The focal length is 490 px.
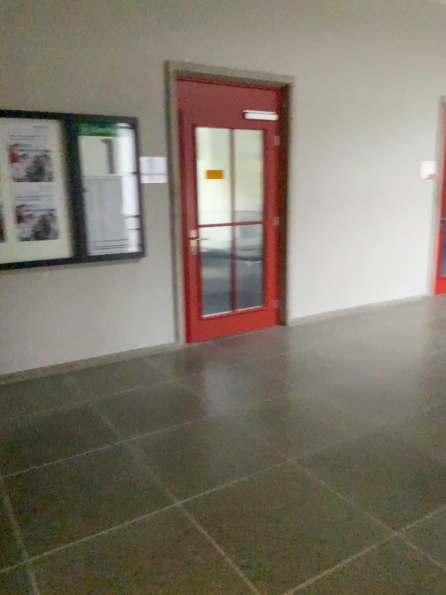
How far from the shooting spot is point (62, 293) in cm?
394

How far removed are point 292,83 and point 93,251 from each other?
8.13ft

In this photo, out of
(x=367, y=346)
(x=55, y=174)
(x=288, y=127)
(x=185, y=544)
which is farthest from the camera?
(x=288, y=127)

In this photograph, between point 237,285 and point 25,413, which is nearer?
point 25,413

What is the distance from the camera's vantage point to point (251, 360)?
165 inches

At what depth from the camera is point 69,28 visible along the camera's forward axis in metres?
3.62

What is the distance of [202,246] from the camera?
193 inches

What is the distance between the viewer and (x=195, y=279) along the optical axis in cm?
450

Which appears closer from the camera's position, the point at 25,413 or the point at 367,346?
the point at 25,413

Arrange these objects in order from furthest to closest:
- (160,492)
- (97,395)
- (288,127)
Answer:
(288,127), (97,395), (160,492)

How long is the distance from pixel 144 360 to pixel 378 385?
1.90m

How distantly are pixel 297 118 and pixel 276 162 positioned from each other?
48 centimetres

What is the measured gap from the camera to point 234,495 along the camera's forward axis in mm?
2355

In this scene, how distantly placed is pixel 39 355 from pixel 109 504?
1926mm

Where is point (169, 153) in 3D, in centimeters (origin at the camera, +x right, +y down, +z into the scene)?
(-45, -117, 419)

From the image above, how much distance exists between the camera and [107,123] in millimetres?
3877

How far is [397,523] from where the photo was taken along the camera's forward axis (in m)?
2.15

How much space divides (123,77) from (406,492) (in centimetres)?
348

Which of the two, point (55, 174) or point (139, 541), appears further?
point (55, 174)

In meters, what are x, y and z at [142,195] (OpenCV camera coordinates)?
(-0.67, -0.80, 4.13)

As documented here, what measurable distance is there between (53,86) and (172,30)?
1111 mm

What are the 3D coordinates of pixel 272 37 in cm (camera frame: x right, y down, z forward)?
(45, -231, 450)

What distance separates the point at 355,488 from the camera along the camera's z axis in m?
2.40
